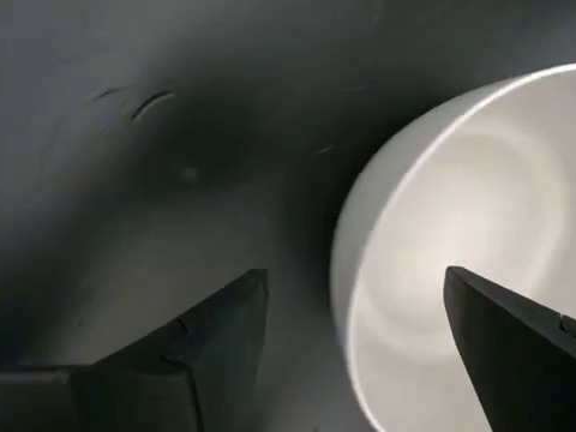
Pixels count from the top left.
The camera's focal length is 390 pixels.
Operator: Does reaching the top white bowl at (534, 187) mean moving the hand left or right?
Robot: Right.
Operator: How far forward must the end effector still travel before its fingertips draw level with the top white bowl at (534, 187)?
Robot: 3.6 inches.
